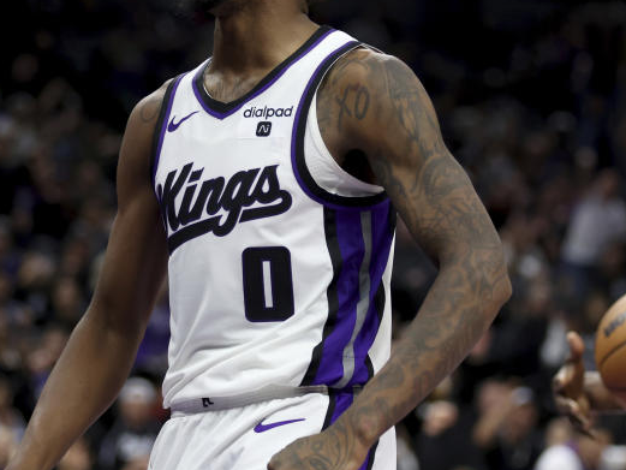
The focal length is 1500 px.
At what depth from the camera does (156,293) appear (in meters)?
3.66

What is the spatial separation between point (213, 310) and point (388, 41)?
15914mm

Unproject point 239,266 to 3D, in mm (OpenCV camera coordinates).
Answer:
(-150, 64, 3081)

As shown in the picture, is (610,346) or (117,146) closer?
(610,346)

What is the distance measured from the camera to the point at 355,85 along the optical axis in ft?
10.1

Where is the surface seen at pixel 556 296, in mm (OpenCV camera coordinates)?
(2334, 586, 14424)

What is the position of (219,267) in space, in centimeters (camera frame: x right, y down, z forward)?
(-19, 7, 310)

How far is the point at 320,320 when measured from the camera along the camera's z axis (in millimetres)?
3041

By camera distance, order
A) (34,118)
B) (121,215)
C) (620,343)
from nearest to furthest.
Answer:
1. (121,215)
2. (620,343)
3. (34,118)

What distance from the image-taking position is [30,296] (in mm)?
12154

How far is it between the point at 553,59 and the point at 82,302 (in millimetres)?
9090

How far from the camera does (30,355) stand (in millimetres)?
11227

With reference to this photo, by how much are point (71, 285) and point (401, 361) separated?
9.40 meters

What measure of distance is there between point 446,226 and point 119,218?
975 mm

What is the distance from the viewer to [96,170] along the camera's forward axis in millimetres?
14188

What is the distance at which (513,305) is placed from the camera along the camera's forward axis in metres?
14.3

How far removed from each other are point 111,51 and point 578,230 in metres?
5.60

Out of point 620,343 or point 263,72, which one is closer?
point 263,72

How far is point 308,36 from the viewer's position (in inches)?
130

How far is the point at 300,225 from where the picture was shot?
306 centimetres

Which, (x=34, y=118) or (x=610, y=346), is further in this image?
(x=34, y=118)

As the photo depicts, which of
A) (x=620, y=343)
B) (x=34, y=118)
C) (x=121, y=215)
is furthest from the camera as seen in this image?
(x=34, y=118)

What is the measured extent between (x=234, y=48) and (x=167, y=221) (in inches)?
16.2
